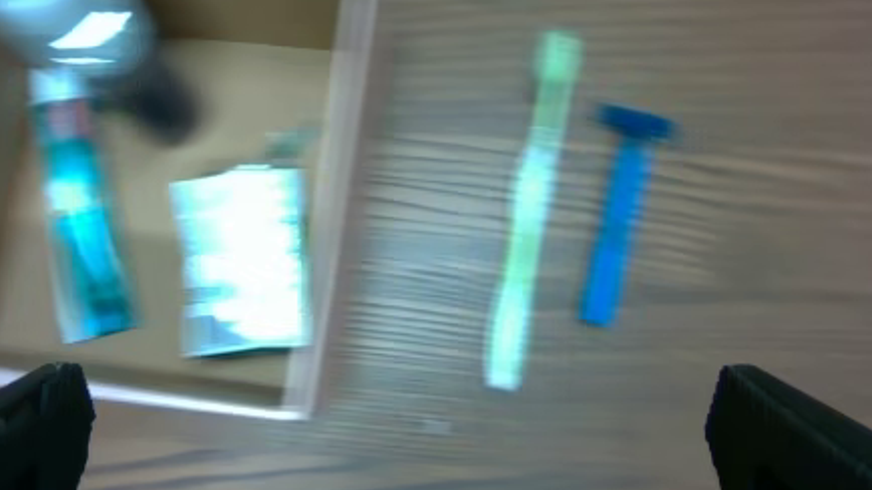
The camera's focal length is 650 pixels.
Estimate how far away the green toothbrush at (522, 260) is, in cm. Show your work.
Physical size ≈ 18.3 cm
Edge pixels: (501, 387), (562, 33)
Size in the image = √((562 − 501)² + (387 − 33)²) = 359 px
Depth = focal length × physical size ÷ size in the image = 650 × 18.3 ÷ 359 = 33.1 cm
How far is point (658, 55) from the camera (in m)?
0.36
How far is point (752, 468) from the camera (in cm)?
8.3
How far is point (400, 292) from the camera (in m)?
0.33
